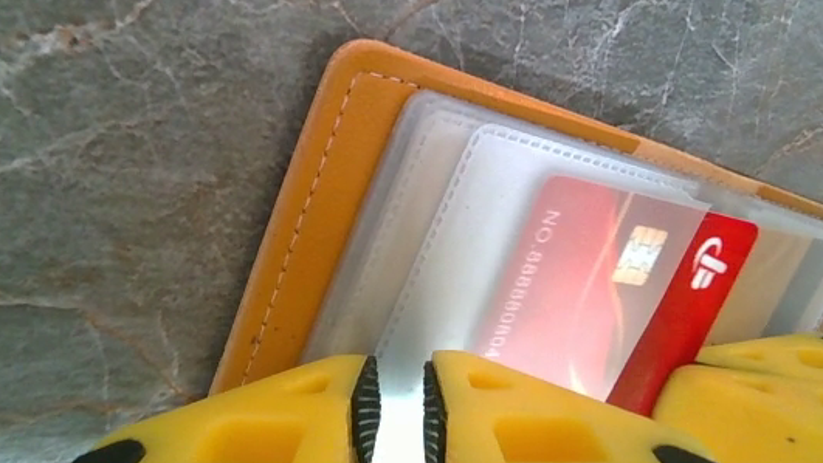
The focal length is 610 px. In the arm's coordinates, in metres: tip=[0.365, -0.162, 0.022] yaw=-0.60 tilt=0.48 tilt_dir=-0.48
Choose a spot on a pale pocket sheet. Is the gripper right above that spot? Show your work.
Pale pocket sheet: at (440, 229)
Spot straight below the gripper: (395, 378)
Gap right in the image ~ 0.008 m
Gap up in the image ~ 0.024 m
Image right, in the arm's axes = (cos(yaw), sin(yaw)) = (cos(-0.60), sin(-0.60)) = (0.825, -0.565)
Image up, in the arm's axes = (-sin(yaw), cos(yaw)) = (0.565, 0.825)
Move = gap right * image right + gap up * image up = 0.008 * (0.825, -0.565) + 0.024 * (0.565, 0.825) = (0.020, 0.015) m
Goal = tip + move = (0.365, -0.162) + (0.020, 0.015) = (0.385, -0.147) m
Distance to move = sqrt(0.020**2 + 0.015**2) = 0.025 m
Lined up (within 0.02 m)? 0.025 >= 0.02, so no
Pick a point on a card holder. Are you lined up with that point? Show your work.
Card holder: at (306, 229)
Spot straight below the gripper: (395, 378)
Gap right in the image ~ -0.010 m
Gap up in the image ~ 0.027 m
Image right, in the arm's axes = (cos(yaw), sin(yaw)) = (cos(-0.60), sin(-0.60)) = (0.825, -0.565)
Image up, in the arm's axes = (-sin(yaw), cos(yaw)) = (0.565, 0.825)
Move = gap right * image right + gap up * image up = -0.010 * (0.825, -0.565) + 0.027 * (0.565, 0.825) = (0.007, 0.028) m
Goal = tip + move = (0.365, -0.162) + (0.007, 0.028) = (0.372, -0.134) m
Distance to move = sqrt(0.007**2 + 0.028**2) = 0.029 m
Lined up (within 0.02 m)? 0.029 >= 0.02, so no
